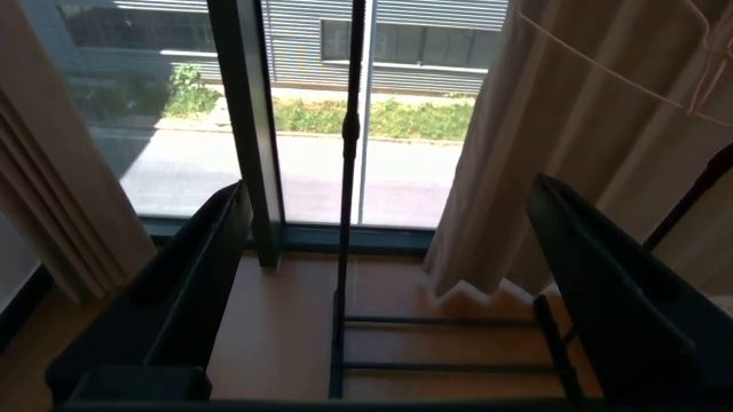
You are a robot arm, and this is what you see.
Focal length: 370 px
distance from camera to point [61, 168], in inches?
Approximately 38.3 inches

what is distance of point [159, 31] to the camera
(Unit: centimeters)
Approximately 103.3 centimeters

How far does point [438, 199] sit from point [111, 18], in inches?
Approximately 45.9 inches

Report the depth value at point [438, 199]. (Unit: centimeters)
Approximately 143.6 centimeters

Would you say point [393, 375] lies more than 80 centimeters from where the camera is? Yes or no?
Yes

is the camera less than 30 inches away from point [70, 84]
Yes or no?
No

